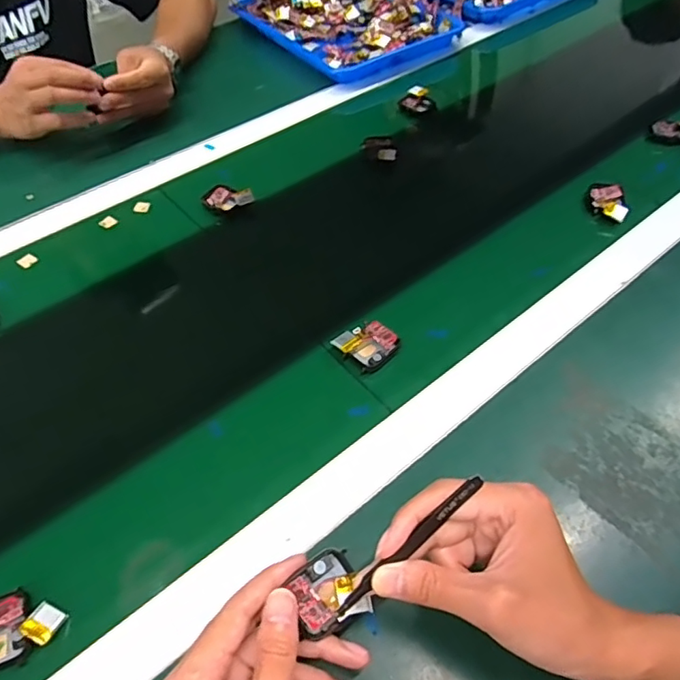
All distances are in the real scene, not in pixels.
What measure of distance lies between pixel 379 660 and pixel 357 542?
0.251ft

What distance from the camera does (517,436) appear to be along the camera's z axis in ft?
1.36

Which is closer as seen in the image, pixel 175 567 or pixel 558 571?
pixel 558 571

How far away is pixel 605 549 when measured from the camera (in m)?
0.37

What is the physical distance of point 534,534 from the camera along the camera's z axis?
0.918 feet

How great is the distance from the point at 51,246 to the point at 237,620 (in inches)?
18.10

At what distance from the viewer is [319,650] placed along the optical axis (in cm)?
29.6

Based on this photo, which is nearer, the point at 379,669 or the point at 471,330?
the point at 379,669

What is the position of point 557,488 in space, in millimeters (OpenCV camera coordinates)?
(160, 110, 393)

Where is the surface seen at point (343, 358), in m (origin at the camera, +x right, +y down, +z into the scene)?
(0.003, 0.017, 0.470)

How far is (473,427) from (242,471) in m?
0.18

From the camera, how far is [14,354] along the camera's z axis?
0.77 metres

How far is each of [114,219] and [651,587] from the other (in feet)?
1.95

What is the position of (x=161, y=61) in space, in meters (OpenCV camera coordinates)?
(-0.221, -0.343, 0.678)

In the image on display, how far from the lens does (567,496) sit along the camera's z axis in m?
0.39

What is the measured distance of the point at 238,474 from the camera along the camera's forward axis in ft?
1.35

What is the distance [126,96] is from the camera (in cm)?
65.3

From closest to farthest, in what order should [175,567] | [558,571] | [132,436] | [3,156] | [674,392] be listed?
1. [558,571]
2. [175,567]
3. [674,392]
4. [3,156]
5. [132,436]

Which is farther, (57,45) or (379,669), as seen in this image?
(57,45)

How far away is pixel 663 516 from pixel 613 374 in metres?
0.12

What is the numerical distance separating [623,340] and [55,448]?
0.77 m

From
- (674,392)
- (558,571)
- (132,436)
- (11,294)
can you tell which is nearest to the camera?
(558,571)

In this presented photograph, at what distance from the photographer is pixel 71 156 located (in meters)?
0.69
